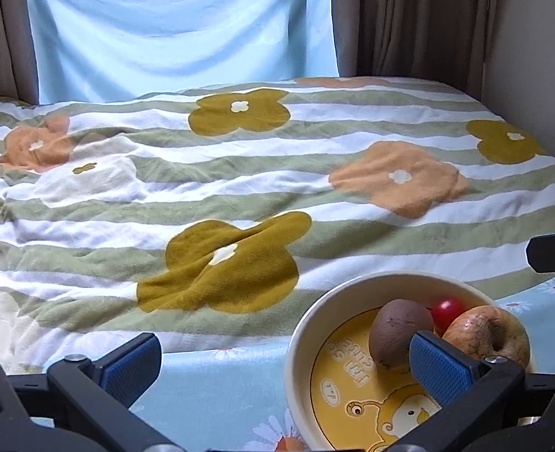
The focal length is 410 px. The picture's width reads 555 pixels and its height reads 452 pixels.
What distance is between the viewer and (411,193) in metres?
0.78

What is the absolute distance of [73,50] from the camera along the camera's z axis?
1.30 metres

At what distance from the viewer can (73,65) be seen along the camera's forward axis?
1.34 meters

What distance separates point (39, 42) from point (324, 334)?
1524 mm

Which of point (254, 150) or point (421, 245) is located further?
point (254, 150)

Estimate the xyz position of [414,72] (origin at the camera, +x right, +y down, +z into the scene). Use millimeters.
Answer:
(501, -570, 1380)

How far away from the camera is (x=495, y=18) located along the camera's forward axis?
3.817 feet

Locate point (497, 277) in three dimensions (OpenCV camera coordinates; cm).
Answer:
(36.6, 8.3, 61.0)

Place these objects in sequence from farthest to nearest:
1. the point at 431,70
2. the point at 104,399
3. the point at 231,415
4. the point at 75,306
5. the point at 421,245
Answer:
the point at 431,70, the point at 421,245, the point at 75,306, the point at 231,415, the point at 104,399

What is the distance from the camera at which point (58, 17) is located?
3.981ft

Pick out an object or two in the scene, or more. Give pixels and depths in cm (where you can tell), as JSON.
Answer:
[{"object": "striped flower quilt", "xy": [209, 192], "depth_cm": 82.9}, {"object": "spotted yellowish apple", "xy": [490, 339], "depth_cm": 25.8}, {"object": "daisy cloth", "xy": [215, 391], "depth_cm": 30.8}, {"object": "brown oval fruit", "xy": [397, 330], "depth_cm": 29.6}, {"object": "cream bowl", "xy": [300, 358], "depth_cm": 30.0}, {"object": "small red tomato", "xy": [449, 311]}]

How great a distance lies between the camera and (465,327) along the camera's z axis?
0.875ft

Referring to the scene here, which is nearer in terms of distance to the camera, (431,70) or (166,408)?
(166,408)

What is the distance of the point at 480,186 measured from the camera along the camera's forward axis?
2.656 feet

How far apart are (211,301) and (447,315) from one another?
36.9cm

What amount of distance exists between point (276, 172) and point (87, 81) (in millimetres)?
994

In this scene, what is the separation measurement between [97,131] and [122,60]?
52.4cm

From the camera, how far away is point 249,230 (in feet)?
2.37
